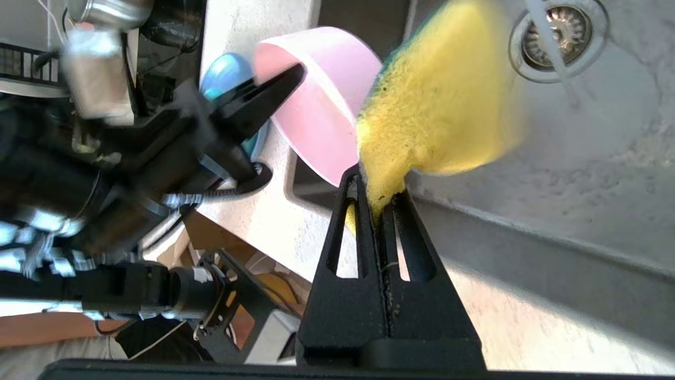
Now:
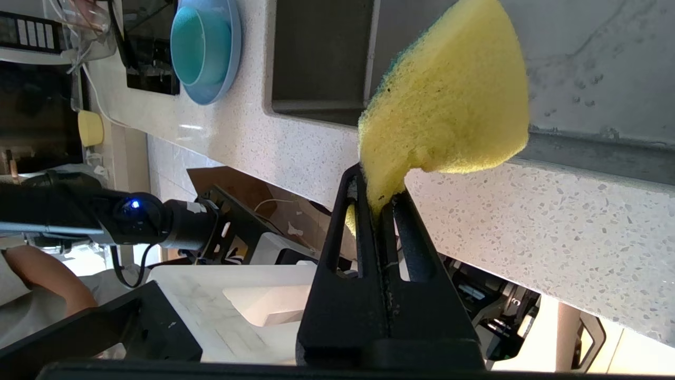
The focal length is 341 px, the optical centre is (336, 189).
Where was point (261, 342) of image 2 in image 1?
out of view
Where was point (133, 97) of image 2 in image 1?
hidden
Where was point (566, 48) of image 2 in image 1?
[581, 166]
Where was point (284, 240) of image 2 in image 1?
[294, 321]
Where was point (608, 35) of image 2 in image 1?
[621, 162]
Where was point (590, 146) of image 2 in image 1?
[606, 270]
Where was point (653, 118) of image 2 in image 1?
[663, 247]
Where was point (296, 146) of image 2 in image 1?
[318, 239]
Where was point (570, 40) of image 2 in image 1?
[585, 159]
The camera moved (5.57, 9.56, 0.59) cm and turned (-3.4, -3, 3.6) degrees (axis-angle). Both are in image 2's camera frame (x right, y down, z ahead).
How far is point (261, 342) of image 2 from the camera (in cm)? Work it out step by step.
Match in image 1: out of view, so can't triangulate
Estimated depth ≈ 26.4 cm
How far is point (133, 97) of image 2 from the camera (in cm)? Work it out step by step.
Match in image 1: hidden, so can't triangulate
Estimated depth ≈ 84.1 cm
